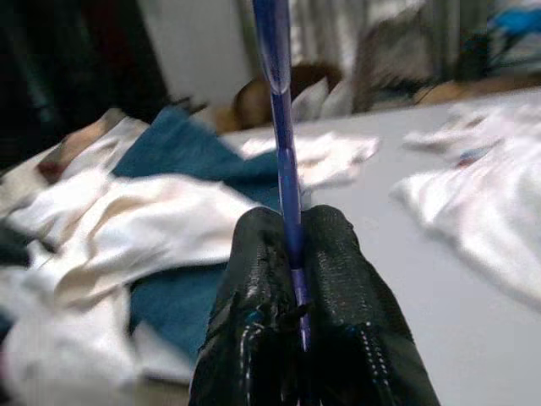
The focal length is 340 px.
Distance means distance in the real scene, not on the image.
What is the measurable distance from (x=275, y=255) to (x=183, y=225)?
29.0cm

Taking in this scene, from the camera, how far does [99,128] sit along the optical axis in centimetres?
53.9

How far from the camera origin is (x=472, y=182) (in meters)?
0.373

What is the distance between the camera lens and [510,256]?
27.9 centimetres

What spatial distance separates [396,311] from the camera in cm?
6.2

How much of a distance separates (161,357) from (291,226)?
0.237 meters

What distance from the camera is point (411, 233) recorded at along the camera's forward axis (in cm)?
36.5

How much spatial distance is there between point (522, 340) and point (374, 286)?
0.766 feet

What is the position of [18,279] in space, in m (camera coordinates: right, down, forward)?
(-0.241, 0.074, 0.322)

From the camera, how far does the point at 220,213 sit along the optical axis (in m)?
0.359

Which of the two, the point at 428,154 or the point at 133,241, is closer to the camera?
the point at 133,241

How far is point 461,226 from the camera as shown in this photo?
1.053 ft

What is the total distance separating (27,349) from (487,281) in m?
0.408

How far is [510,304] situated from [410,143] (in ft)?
1.331

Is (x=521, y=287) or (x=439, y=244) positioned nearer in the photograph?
(x=521, y=287)

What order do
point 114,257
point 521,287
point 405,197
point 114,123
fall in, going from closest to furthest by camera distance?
point 521,287, point 114,257, point 405,197, point 114,123

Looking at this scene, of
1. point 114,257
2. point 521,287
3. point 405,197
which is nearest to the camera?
point 521,287

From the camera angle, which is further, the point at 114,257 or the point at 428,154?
the point at 428,154

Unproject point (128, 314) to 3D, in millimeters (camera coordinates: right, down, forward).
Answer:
(-128, 101, 305)

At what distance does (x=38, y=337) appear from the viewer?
31.2cm

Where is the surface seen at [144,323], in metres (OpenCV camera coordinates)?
(-0.111, 0.106, 0.296)

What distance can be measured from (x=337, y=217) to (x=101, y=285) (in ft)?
1.015

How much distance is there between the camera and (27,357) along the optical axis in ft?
1.020
